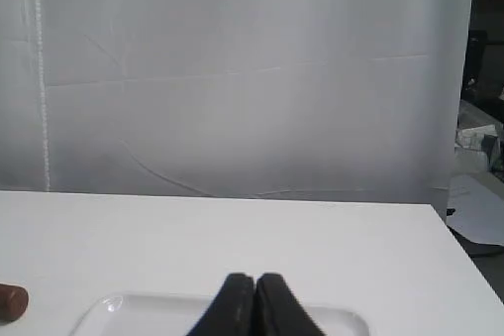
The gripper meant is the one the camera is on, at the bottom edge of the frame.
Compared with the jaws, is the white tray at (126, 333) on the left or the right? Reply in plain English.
Horizontally, the white tray is offset from the gripper to the left.

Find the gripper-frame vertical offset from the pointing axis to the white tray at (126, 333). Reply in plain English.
The up/down move of the end effector in its own frame that lines it up with the white tray at (126, 333) is 19.3cm down.

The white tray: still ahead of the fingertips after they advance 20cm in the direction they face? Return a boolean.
true

